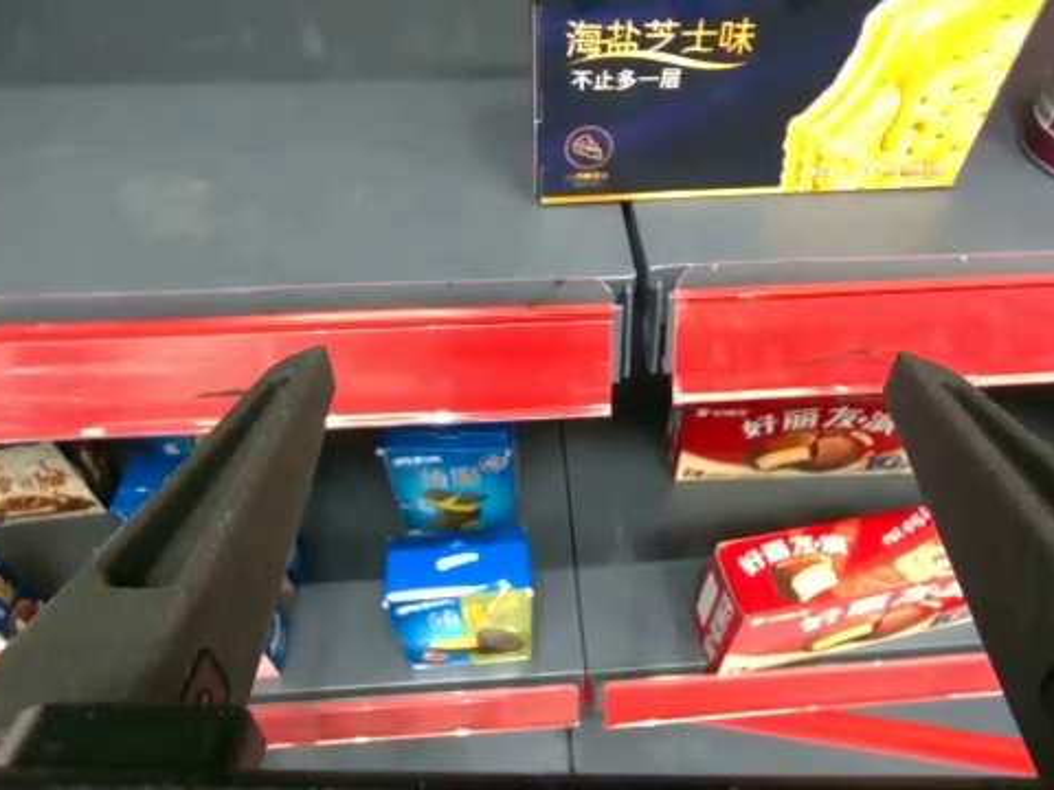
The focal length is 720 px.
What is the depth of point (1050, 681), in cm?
8.2
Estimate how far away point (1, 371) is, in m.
0.227
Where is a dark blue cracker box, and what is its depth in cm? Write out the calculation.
Location: (457, 600)
Opposite edges: (385, 606), (532, 593)
Span in pixels = √((532 - 385)² + (606 - 593)²) = 148 px
True span ≈ 9.5 cm
Depth = focal length × true span / span in pixels = 720 × 9.5 / 148 = 46.2 cm
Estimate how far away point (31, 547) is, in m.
0.600
